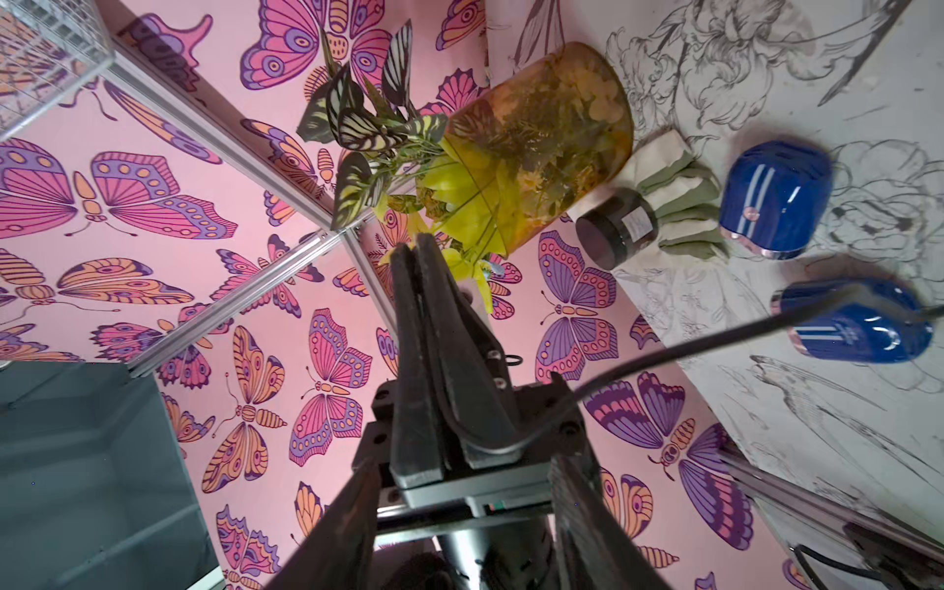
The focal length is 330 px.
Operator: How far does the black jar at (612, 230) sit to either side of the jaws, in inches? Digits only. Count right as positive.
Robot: 6.3
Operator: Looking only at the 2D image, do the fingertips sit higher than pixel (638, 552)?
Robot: yes
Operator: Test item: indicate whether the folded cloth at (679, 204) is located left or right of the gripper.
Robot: right
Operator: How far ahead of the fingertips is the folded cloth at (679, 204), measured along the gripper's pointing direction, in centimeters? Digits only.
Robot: 25.8
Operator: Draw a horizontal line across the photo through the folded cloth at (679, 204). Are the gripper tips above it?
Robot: no
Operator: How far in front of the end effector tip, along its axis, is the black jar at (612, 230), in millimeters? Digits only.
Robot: 287
